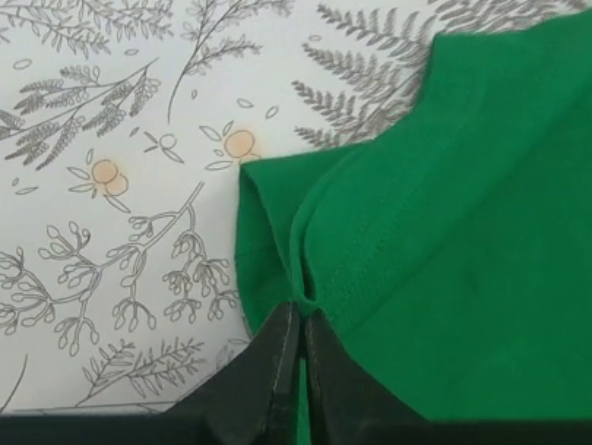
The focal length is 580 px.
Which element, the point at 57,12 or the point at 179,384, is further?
the point at 57,12

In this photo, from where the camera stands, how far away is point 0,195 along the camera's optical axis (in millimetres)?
240

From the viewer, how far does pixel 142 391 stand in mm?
225

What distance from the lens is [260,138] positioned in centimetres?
24.5

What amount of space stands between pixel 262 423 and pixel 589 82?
0.22 metres

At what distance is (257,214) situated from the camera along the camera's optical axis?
233 mm

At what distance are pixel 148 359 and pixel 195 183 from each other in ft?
0.24

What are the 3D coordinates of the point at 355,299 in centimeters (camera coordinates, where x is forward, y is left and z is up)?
(21.3, -2.2, -2.9)

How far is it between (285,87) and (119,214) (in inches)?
3.49

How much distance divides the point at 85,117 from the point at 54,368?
10.5 centimetres

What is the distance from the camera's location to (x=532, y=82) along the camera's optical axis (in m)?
0.23

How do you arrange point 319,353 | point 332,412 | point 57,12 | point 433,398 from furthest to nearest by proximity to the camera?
point 57,12, point 433,398, point 319,353, point 332,412

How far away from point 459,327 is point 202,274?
0.350ft

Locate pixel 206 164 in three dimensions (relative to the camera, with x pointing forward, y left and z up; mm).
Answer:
(243, 37, 24)

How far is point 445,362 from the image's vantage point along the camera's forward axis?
22.8 cm

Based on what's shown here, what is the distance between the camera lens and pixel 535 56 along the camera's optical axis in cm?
24.0

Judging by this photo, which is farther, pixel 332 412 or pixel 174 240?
pixel 174 240

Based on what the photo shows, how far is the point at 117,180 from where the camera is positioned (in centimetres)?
24.2

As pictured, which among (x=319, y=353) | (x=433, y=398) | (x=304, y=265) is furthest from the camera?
(x=433, y=398)

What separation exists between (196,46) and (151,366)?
137 mm

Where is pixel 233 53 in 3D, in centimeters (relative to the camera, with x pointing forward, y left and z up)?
(25.3, 2.7, 7.3)

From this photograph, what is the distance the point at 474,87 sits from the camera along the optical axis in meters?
0.24

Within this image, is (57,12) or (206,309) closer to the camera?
(206,309)
